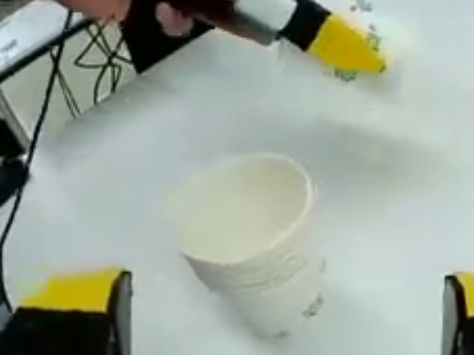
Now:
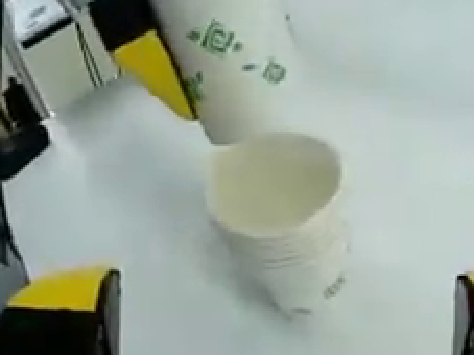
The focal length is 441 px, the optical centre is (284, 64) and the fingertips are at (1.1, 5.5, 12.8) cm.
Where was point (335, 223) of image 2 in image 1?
[308, 243]
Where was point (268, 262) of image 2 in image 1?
[240, 287]
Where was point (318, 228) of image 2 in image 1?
[289, 250]
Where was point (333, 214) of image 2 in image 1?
[304, 234]
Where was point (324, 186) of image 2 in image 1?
[291, 209]
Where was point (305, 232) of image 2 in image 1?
[276, 256]
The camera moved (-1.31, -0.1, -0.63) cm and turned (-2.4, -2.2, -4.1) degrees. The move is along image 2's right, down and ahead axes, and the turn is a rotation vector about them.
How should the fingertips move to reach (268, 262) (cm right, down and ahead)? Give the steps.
In image 1: (240, 287)
Lens distortion: too large to triangulate
Estimated depth ~ 20.2 cm
Right of the camera ~ -0.8 cm
Down from the camera ~ 9.8 cm
From the fingertips = (right, down, depth) - fingertips = (-0.8, 9.8, 20.2) - (1.1, 5.5, 12.8) = (-1.9, 4.3, 7.4) cm
If I closed now, would that point be between the fingertips? no
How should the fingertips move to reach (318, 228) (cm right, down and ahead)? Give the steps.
In image 1: (289, 250)
Lens distortion: too large to triangulate
Estimated depth ~ 19.5 cm
Right of the camera ~ 1.6 cm
Down from the camera ~ 7.7 cm
From the fingertips = (right, down, depth) - fingertips = (1.6, 7.7, 19.5) - (1.1, 5.5, 12.8) = (0.5, 2.2, 6.7) cm
If I closed now, would that point be between the fingertips? no
